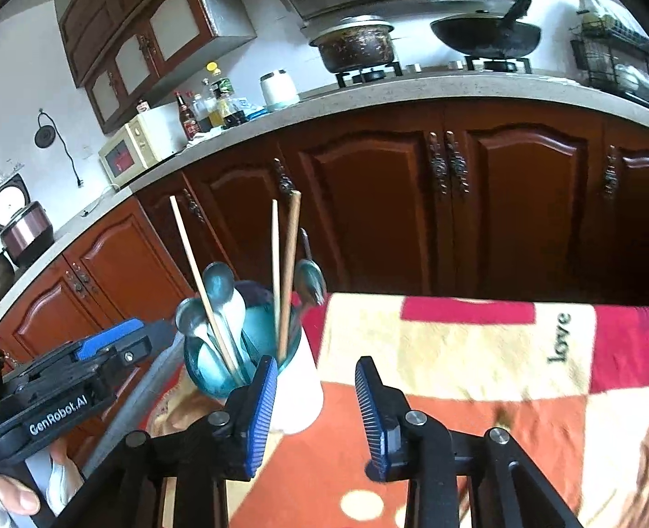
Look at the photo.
For pixel (x=230, y=277) and pixel (x=393, y=101), which is farther from the camera? Reply in plain English.
Pixel (x=393, y=101) is the more distant one.
Could you estimate how far the cloth at (x=446, y=344) is from the camera (m)? Reply in plain English.
Somewhere near 0.281 metres.
Which one is farther, camera-wise: pixel (x=128, y=132) or pixel (x=478, y=375)? Reply in plain English.
Pixel (x=128, y=132) is deeper.
Pixel (x=450, y=145): less than 0.74 metres from camera?
yes
How far does pixel (x=512, y=351) lie from the point of view of this shot (m)? Reply in plain English.
0.244 metres or so.
Camera-to-pixel (x=474, y=207) range (m)? Reply in plain English.
0.586 metres, roughly.
Say how far the cloth at (x=446, y=344) is from pixel (x=230, y=277). (Unit: m) Reply in plain English.
Roughly 0.241 metres.
